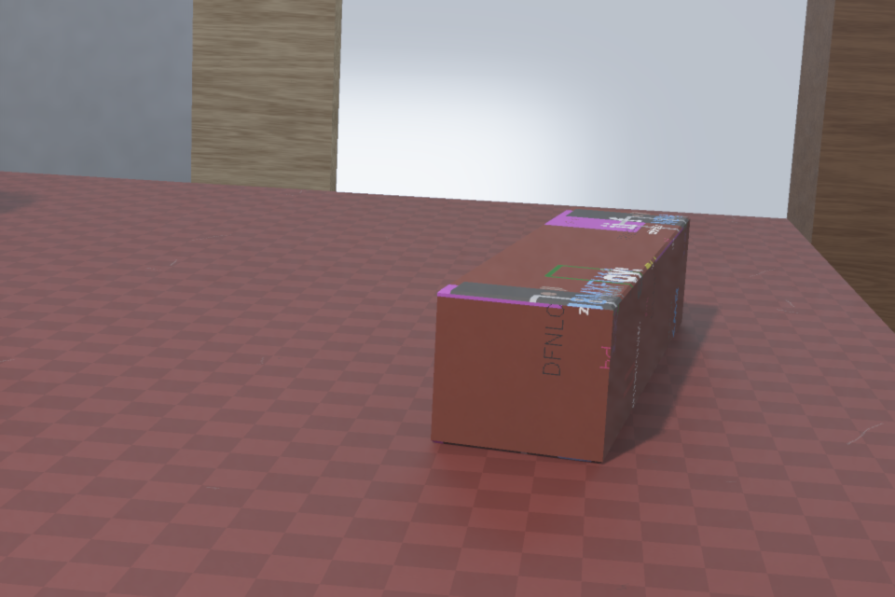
Estimate, in the real 3D scene, the distance from the spot at pixel (618, 298) to the box at (558, 334). (Unit: millimetres) No need to be exact. Answer in a sentence.
From the spot at pixel (618, 298) to the box at (558, 334) it is 20 mm.
Estimate, in the real 3D scene, the distance from the spot at pixel (24, 110) to the spot at pixel (674, 242). (Unit: millimetres) No need to be exact. Answer in a sentence.
From the spot at pixel (24, 110) to the spot at pixel (674, 242) it is 3785 mm.
Estimate, in the real 3D scene, the distance from the spot at pixel (446, 348) to the spot at pixel (575, 219). (Unit: millimetres) No need to be exact. Answer in a sentence.
From the spot at pixel (446, 348) to the spot at pixel (575, 219) it is 151 mm.
Estimate, in the real 3D scene, the distance from the spot at pixel (549, 377) to the spot at pixel (349, 331). (Unit: millimetres) No need to be exact. Answer in a sentence.
From the spot at pixel (549, 377) to the spot at pixel (349, 331) it is 150 mm.
Which is nearest the camera out of the spot at pixel (549, 377) and the spot at pixel (674, 242)? Answer in a sentence.
Of the spot at pixel (549, 377) and the spot at pixel (674, 242), nearest the camera position is the spot at pixel (549, 377).
Depth of the spot at pixel (618, 298) from the viewer (millimetres)? No need to be exact. Answer in a sentence.
From where the picture was taken, the spot at pixel (618, 298) is about 364 mm away.
